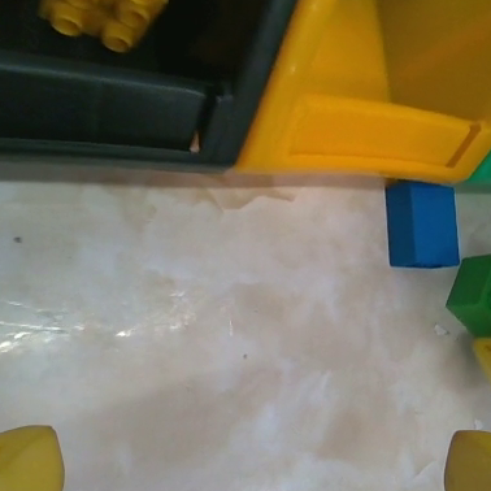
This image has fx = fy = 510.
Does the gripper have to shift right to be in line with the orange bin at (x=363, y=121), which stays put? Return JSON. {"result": true}
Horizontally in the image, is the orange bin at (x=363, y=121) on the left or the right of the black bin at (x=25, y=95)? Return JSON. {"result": "right"}
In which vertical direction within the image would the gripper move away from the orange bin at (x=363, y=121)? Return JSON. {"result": "down"}
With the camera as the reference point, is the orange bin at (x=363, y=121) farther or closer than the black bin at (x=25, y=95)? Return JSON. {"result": "farther"}
